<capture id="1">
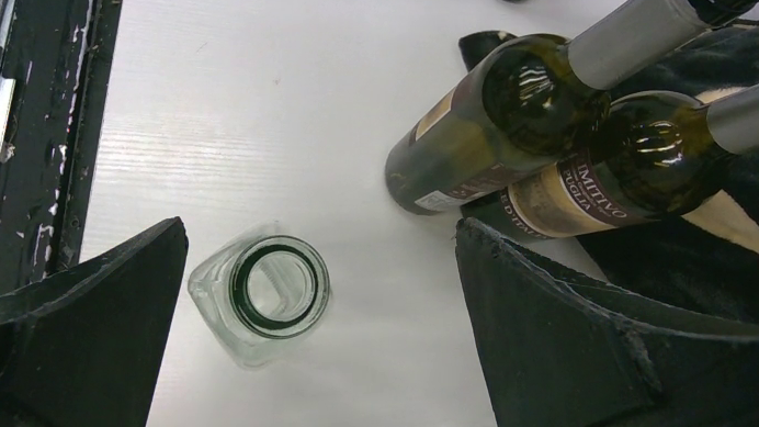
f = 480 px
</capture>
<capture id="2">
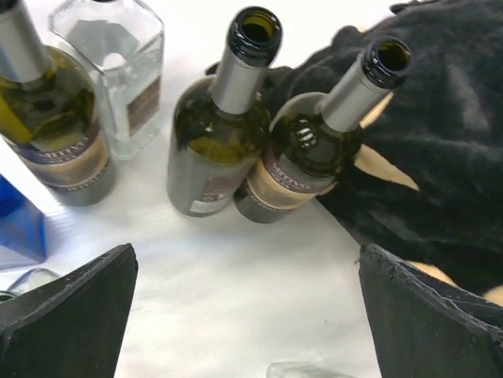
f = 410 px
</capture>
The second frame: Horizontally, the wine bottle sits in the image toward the left.
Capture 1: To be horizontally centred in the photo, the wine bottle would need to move left.
